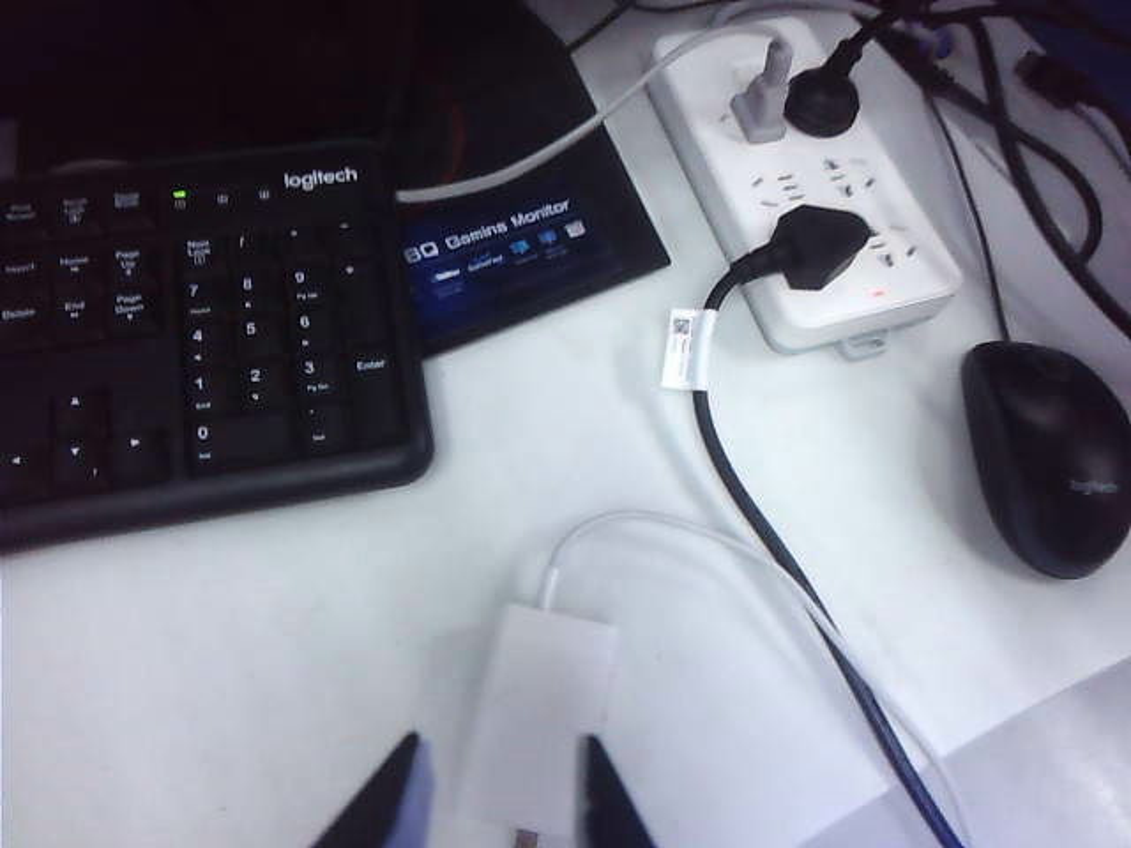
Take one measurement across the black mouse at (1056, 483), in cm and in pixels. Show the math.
Actual size ~ 10.6 cm
Endpoints: (1037, 345), (1070, 579)
Size in the image = sqrt((1070 - 1037)**2 + (579 - 345)**2) = 236 px
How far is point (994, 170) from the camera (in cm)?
44.2
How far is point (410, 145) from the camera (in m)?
0.39
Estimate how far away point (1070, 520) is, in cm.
32.3
